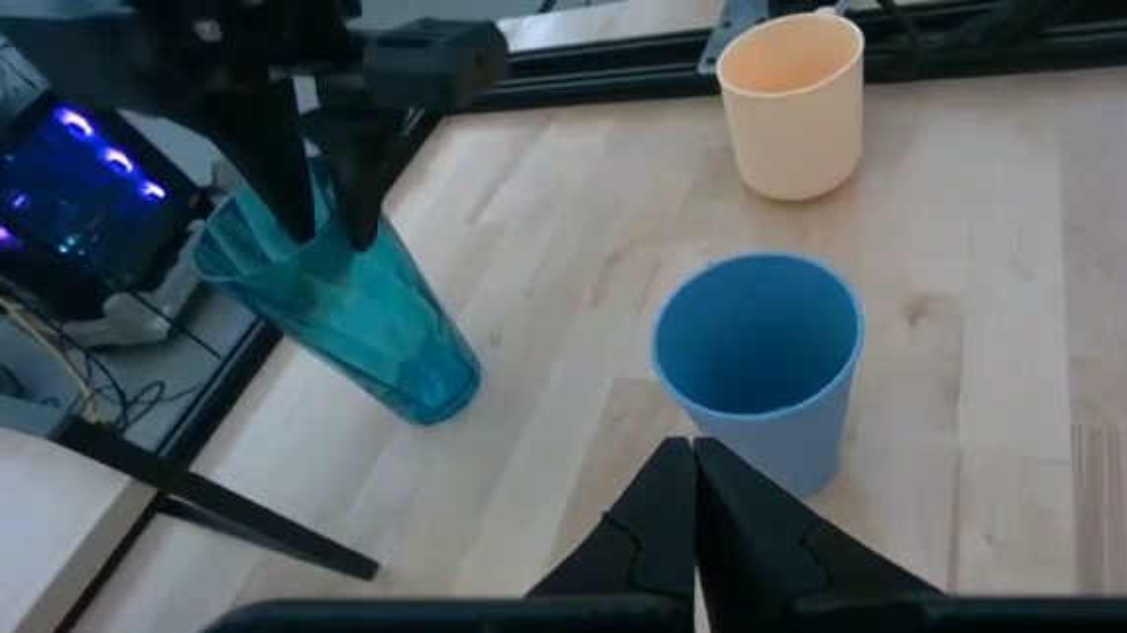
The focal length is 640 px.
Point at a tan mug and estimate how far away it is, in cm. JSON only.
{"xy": [789, 67], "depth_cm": 41.4}
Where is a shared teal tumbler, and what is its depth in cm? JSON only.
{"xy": [343, 297], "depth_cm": 31.4}
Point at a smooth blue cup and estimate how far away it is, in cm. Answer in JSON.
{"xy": [758, 341], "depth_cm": 30.0}
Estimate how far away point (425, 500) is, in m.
0.377
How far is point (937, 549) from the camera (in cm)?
28.2
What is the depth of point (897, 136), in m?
0.442
